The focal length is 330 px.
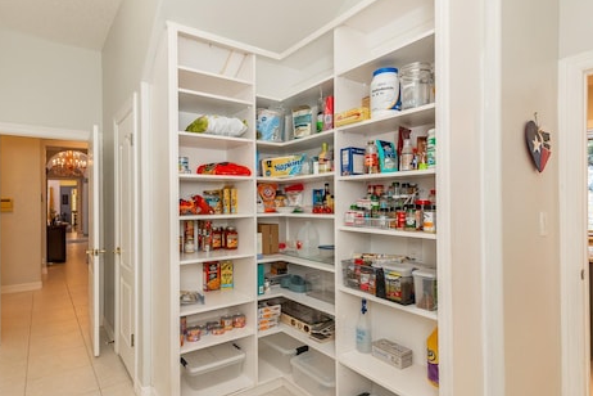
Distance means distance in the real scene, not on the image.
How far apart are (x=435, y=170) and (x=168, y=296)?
160 centimetres

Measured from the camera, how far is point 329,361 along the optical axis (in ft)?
7.72

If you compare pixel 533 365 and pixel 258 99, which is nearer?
pixel 533 365

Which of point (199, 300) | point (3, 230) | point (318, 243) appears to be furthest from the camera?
point (3, 230)

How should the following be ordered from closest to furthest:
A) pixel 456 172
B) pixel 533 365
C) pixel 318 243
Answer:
1. pixel 456 172
2. pixel 533 365
3. pixel 318 243

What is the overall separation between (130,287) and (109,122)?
180cm

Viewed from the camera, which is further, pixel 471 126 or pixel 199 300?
pixel 199 300

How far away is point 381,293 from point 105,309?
9.91 ft

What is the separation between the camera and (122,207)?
8.46 feet

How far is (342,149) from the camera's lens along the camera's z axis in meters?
2.01

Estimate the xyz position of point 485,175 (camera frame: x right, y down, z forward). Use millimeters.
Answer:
(842, -102, 1620)

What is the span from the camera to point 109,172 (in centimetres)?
317

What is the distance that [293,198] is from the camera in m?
2.61

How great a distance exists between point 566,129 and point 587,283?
33.1 inches

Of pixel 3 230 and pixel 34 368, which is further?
pixel 3 230

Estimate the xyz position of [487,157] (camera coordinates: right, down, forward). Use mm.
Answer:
(842, -182, 1609)

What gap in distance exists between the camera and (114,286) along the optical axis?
292cm

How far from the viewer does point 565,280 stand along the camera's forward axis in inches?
78.2

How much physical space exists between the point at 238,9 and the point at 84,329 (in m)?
3.42

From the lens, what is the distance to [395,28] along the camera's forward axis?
6.65 ft

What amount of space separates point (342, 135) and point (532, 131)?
91cm

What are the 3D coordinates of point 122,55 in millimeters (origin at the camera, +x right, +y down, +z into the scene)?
(-1524, -1240, 2749)

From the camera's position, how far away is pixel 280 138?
8.48 ft
